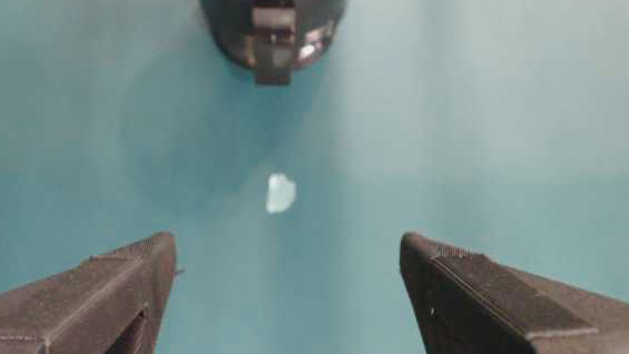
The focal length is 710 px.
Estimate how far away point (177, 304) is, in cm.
30.0
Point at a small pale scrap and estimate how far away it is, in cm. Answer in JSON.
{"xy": [281, 188], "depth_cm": 32.0}
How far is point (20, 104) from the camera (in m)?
0.328
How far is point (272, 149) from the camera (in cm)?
32.6
